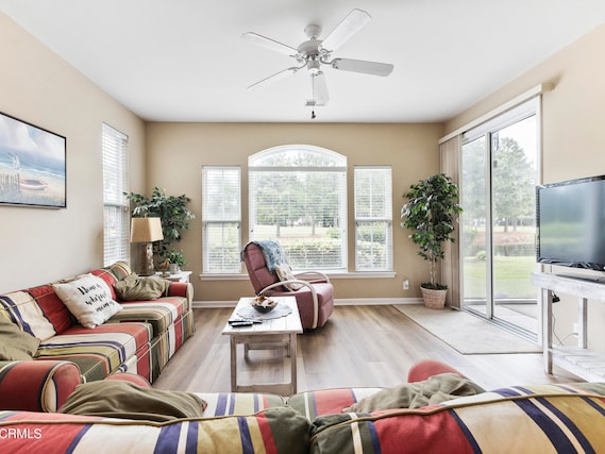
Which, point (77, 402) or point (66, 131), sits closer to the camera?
point (77, 402)

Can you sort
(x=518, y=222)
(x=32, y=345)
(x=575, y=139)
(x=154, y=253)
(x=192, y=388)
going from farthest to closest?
(x=154, y=253)
(x=518, y=222)
(x=575, y=139)
(x=192, y=388)
(x=32, y=345)

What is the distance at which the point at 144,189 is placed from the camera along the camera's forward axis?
4.57 metres

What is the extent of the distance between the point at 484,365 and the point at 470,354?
0.22m

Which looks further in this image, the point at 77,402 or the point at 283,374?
the point at 283,374

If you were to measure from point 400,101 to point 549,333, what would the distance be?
9.70ft

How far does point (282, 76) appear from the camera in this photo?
2.62m

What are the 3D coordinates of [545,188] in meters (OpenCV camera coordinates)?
(2.10, -0.33, 2.80)

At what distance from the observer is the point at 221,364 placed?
9.20ft

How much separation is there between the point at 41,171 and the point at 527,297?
534cm

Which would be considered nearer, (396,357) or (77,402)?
(77,402)

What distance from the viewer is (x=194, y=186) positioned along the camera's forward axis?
4678 millimetres

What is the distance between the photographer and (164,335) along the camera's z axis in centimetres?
272

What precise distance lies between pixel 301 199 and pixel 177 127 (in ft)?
7.18

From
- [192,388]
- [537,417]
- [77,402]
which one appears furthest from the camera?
[192,388]

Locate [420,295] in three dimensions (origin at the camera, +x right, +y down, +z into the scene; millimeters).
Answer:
(1837, 1067, 4982)

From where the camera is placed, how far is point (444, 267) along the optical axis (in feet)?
16.0

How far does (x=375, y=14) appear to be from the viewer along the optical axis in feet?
7.69

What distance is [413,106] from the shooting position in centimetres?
427

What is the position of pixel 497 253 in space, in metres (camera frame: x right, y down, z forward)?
(2.40, 0.33, 3.98)

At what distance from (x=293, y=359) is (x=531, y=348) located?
2513 mm

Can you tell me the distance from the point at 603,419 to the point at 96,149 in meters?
4.12

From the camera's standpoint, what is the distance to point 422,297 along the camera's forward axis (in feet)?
16.2
